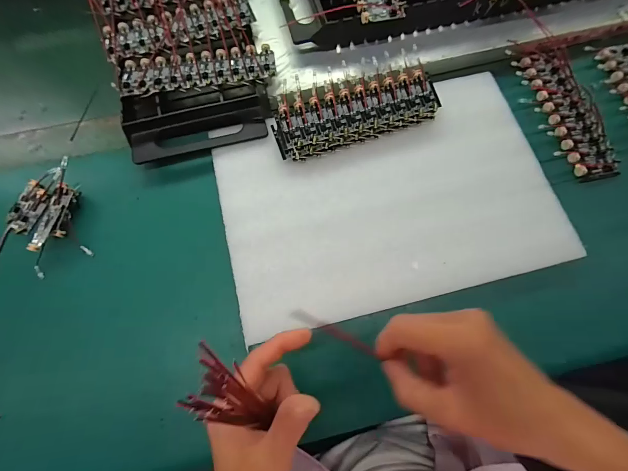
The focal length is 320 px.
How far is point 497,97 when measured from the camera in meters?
0.343

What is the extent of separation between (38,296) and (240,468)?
25.2 cm

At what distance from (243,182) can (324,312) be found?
147 millimetres

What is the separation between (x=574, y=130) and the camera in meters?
0.337

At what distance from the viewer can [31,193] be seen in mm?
310

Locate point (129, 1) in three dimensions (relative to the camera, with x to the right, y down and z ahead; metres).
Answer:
(-0.207, -0.263, 0.355)

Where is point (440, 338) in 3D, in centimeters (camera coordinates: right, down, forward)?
(6.7, 5.5, 16.8)

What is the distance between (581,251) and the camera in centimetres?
29.1

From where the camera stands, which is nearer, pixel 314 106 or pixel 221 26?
pixel 314 106

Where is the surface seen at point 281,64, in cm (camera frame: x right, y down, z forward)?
(-3.6, -18.8, 34.7)

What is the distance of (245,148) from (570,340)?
39.6 cm

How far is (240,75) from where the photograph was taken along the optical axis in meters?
0.318

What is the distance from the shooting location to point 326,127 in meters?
0.310

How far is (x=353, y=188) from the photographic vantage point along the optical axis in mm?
307

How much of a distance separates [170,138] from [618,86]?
491 millimetres

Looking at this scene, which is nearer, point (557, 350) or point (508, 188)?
point (508, 188)

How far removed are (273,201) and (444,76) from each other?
237 millimetres

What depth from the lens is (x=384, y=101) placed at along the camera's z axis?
1.043 feet

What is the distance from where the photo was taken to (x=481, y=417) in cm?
16.2

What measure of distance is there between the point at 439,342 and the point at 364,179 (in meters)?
0.184

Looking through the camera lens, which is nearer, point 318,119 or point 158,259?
point 318,119
